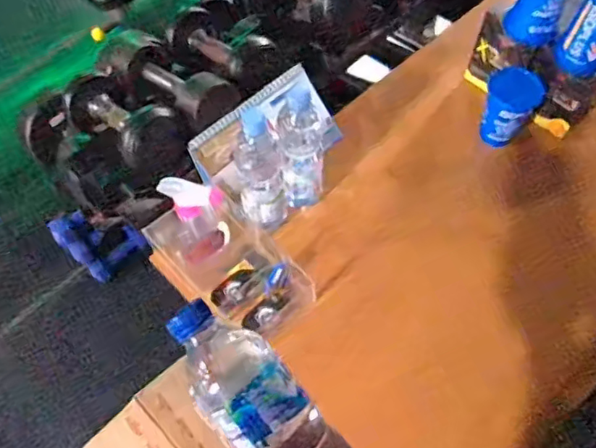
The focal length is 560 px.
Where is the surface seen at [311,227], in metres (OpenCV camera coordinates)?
(0.022, 0.007, 0.935)

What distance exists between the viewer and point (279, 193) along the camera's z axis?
33.07 inches

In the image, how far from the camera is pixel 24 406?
1.593 metres

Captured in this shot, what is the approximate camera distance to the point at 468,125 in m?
1.087

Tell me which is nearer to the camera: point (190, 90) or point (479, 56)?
point (190, 90)

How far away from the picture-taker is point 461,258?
911mm

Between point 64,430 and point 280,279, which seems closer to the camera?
point 280,279

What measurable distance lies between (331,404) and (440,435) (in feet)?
0.595

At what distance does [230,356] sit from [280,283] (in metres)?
0.436

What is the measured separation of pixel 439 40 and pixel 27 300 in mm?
1392

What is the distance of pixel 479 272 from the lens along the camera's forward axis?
2.961ft

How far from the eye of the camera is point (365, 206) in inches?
36.92

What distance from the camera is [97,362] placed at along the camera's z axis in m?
1.668

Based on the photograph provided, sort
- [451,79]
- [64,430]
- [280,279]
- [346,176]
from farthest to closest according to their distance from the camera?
1. [64,430]
2. [451,79]
3. [346,176]
4. [280,279]

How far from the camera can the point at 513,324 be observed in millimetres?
882

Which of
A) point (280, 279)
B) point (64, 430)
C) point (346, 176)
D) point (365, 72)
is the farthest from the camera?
point (365, 72)

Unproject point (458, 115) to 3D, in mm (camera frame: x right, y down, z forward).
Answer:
(319, -214, 1096)

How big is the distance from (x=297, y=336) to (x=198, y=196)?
1.013 feet

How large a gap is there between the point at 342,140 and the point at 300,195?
0.508 ft

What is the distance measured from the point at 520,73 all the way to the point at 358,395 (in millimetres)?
584

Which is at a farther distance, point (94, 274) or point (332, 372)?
point (94, 274)

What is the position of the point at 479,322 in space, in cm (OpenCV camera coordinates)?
(29.7, 16.0, 89.8)

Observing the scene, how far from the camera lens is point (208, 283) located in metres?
0.811
